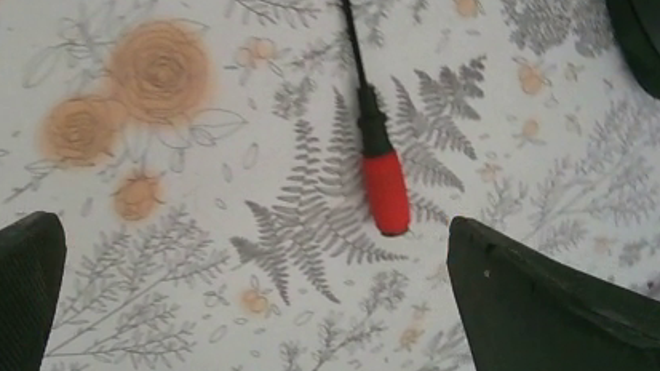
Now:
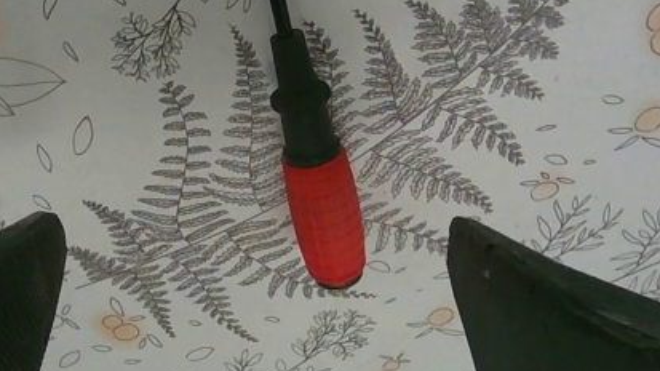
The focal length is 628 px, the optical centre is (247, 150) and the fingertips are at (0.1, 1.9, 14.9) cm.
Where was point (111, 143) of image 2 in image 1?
[265, 159]
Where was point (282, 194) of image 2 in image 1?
[357, 186]
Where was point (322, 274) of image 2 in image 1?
[385, 227]
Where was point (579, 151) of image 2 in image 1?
[501, 149]
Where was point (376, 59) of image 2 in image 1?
[401, 102]
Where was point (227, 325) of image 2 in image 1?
[322, 291]
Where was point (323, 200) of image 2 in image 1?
[385, 179]
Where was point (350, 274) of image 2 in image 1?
[401, 226]
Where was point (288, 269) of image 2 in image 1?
[359, 241]
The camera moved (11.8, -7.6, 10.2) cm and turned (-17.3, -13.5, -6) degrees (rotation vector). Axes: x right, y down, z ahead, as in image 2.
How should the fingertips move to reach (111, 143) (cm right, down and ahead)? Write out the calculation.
Same point in image 1: (265, 159)
Lens distortion: small
Without the rotation = (265, 159) rotated by (17.3, 13.5, 6) degrees = (431, -29)
Disparity in x = 431 - 111 = 320 px
Pixels from centre = 431 - 247 = 184 px
Depth = (focal length * move right - pixels from centre * move ahead) / disparity = (628 * 11.8 - 184 * 10.2) / 320 = (7410.4 - 1876.8) / 320 = 5533.6 / 320 = 17.3 cm
Right of the camera = (x - centre x) * depth / focal length = (111 - 247) * 17.3 / 628 = -3.7 cm
Down from the camera = (y - centre y) * depth / focal length = (143 - 150) * 17.3 / 628 = -0.2 cm
From the fingertips = (right, down, depth) - fingertips = (-3.7, -0.2, 17.3) - (0.1, 1.9, 14.9) = (-3.8, -2.1, 2.4) cm
Is that point where the fingertips would close? no
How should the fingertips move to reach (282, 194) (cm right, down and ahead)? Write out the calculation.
Same point in image 1: (357, 186)
Lens distortion: small
Without the rotation = (357, 186) rotated by (17.3, 13.5, 6) degrees = (531, 9)
Disparity in x = 531 - 282 = 249 px
Pixels from centre = 531 - 247 = 284 px
Depth = (focal length * move right - pixels from centre * move ahead) / disparity = (628 * 11.8 - 284 * 10.2) / 249 = (7410.4 - 2896.8) / 249 = 4513.6 / 249 = 18.1 cm
Right of the camera = (x - centre x) * depth / focal length = (282 - 247) * 18.1 / 628 = 1.0 cm
Down from the camera = (y - centre y) * depth / focal length = (194 - 150) * 18.1 / 628 = 1.3 cm
From the fingertips = (right, down, depth) - fingertips = (1.0, 1.3, 18.1) - (0.1, 1.9, 14.9) = (0.9, -0.6, 3.2) cm
Is that point where the fingertips would close? no
